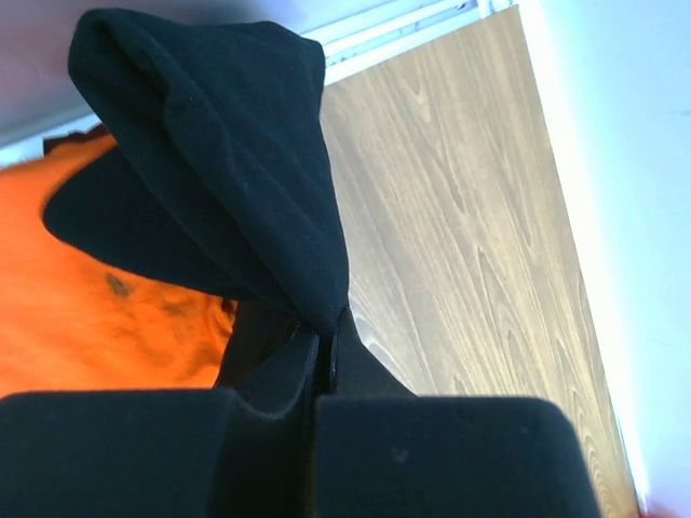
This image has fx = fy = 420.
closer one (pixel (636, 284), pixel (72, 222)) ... Pixel (72, 222)
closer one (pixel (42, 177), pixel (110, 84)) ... Pixel (110, 84)
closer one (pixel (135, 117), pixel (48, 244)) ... Pixel (135, 117)
